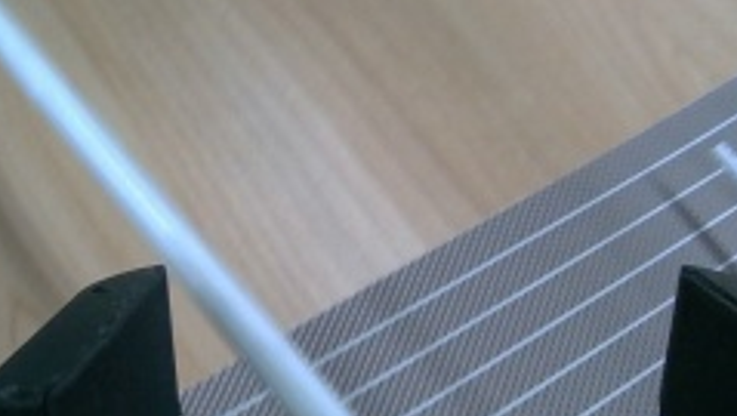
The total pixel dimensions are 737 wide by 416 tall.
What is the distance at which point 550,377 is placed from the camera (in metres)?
0.186

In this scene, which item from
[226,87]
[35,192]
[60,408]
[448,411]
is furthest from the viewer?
[226,87]

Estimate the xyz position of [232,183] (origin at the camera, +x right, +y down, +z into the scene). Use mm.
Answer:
(-43, -7, 211)

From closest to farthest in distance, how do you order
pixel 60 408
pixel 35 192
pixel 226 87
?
pixel 60 408, pixel 35 192, pixel 226 87

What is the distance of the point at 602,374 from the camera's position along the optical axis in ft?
0.615

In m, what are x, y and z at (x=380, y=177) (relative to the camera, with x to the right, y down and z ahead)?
(0.004, -0.009, 0.215)

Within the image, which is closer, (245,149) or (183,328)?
(183,328)

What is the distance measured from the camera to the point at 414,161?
21.8 cm

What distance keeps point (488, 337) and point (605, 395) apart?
0.036m

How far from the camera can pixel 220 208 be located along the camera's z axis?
20.7 cm

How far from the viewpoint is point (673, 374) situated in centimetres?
9.1

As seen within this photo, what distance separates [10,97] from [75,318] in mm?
173

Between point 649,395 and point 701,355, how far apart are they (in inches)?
4.36

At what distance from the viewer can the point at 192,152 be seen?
0.216 metres

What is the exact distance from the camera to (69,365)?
0.067 meters

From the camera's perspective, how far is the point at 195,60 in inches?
9.20

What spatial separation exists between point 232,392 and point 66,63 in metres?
0.129

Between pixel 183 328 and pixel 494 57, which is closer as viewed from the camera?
pixel 183 328

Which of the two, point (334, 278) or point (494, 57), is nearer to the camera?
point (334, 278)

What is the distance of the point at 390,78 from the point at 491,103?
3.5 centimetres

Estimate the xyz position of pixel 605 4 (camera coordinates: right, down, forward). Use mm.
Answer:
(87, -75, 255)

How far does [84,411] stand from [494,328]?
14.2 cm

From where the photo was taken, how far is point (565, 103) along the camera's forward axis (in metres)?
0.232
